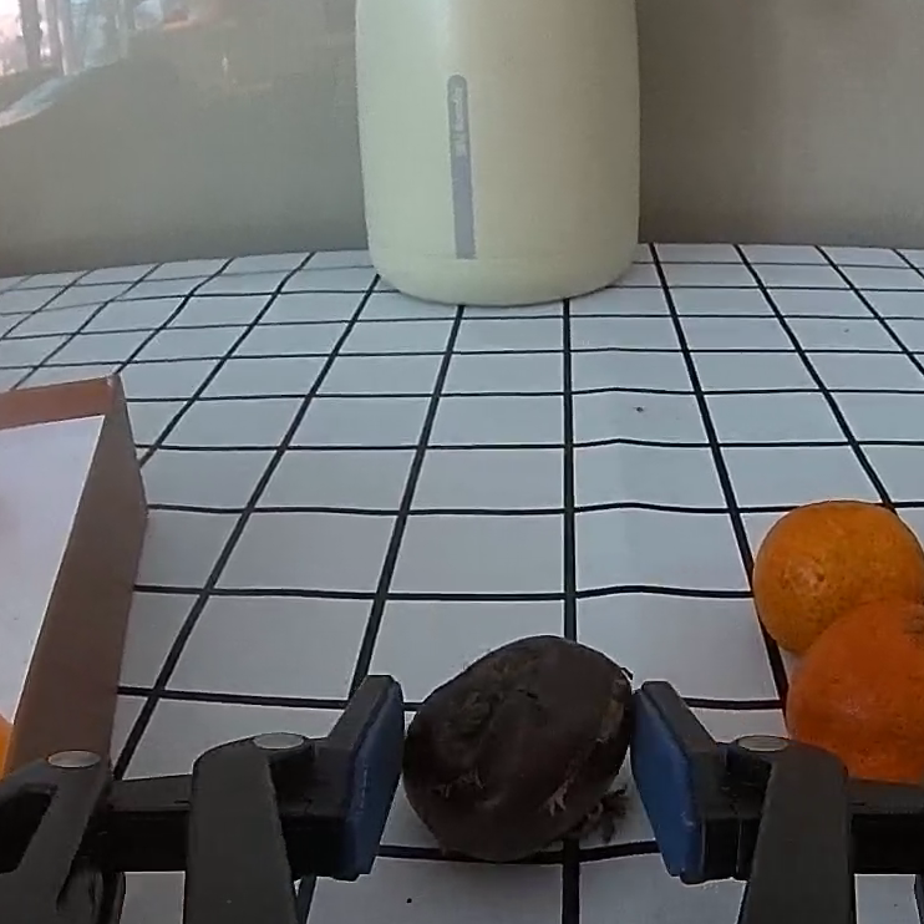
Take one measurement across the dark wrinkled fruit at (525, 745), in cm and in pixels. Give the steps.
Actual span: about 3.9 cm
Opposite edges: (423, 820), (624, 673)
Apparent span = sqrt((624 - 423)^2 + (820 - 673)^2) = 249 px
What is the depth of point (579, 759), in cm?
13.3
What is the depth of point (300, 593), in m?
0.23
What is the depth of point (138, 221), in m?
0.54
